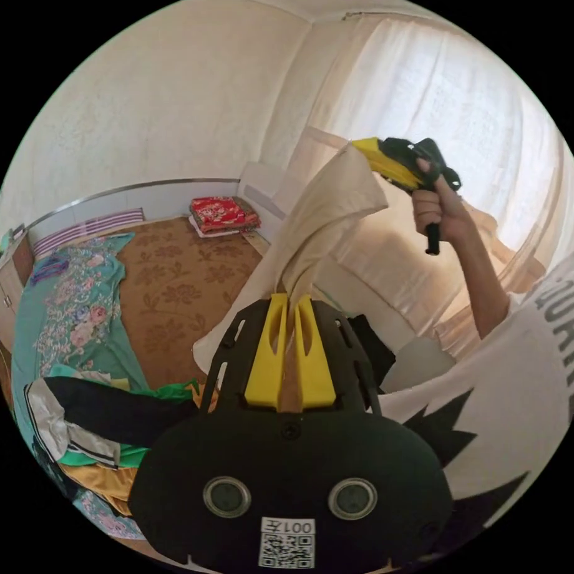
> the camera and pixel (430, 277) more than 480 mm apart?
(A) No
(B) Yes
(B)
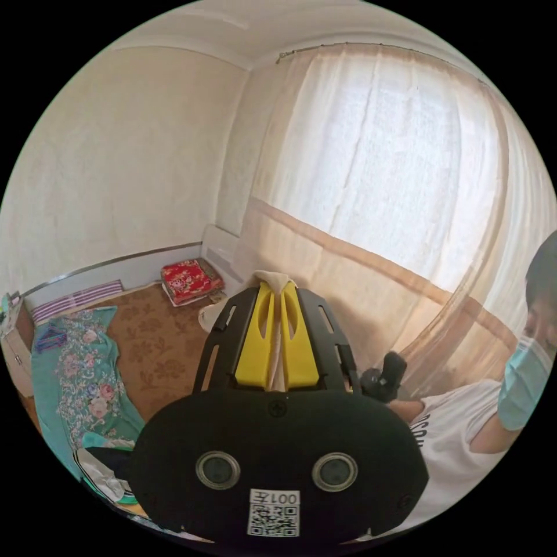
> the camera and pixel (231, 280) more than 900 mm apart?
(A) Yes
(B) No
(A)
